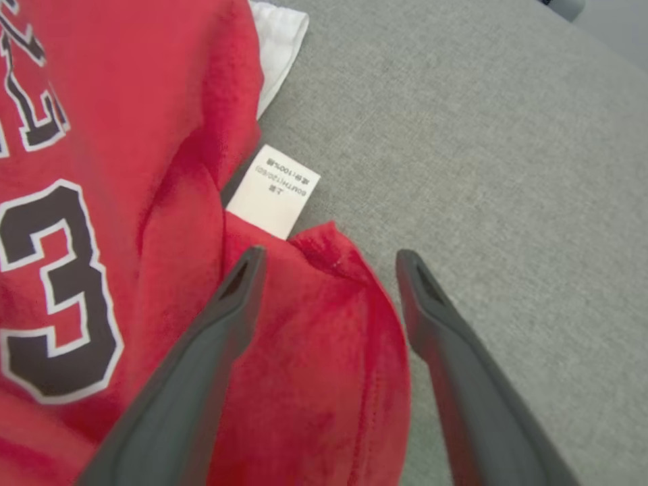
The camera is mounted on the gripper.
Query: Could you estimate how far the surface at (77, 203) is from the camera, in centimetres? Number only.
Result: 12.3
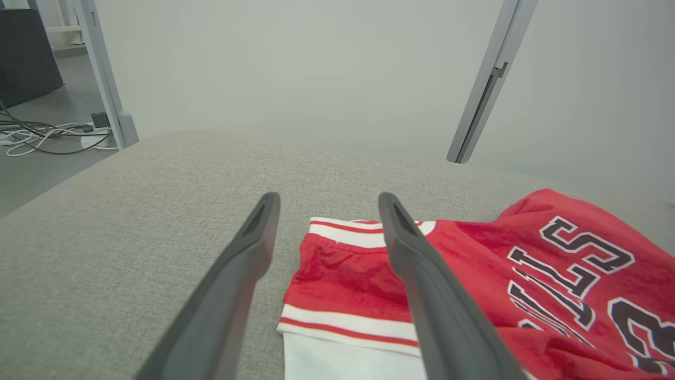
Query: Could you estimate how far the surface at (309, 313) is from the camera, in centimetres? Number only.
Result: 17.1
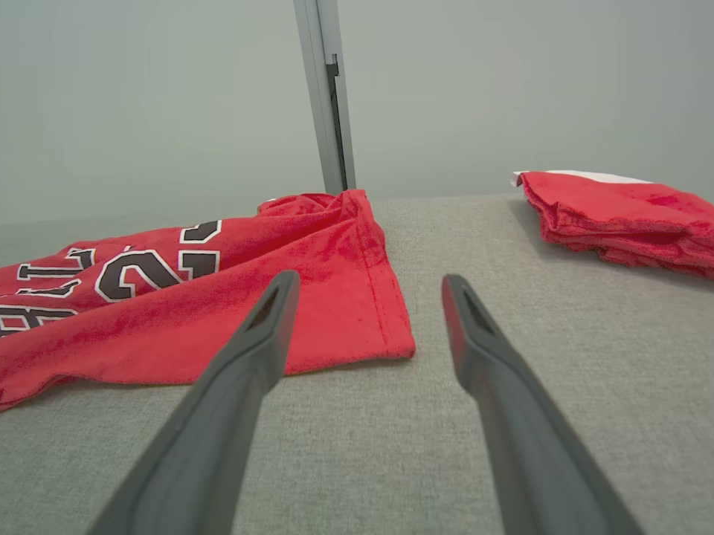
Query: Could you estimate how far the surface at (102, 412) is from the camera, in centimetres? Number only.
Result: 21.3
